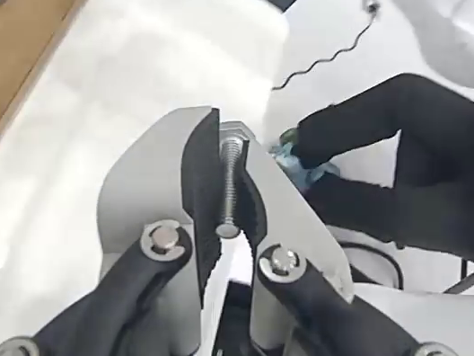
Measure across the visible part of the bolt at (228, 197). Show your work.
True size ≈ 3.1 cm
Endpoints: (227, 238), (232, 136)
Size in pixels = √((232 − 227)² + (238 − 136)²) = 102 px
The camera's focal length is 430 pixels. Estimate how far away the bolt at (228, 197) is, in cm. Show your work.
Depth = focal length × true size ÷ size in pixels = 430 × 3.1 ÷ 102 = 13.1 cm
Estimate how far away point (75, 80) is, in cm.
50.9
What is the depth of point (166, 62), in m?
0.575
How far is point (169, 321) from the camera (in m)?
0.089
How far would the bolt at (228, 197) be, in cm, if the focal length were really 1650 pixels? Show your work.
Depth = focal length × true size ÷ size in pixels = 1650 × 3.1 ÷ 102 = 50.1 cm
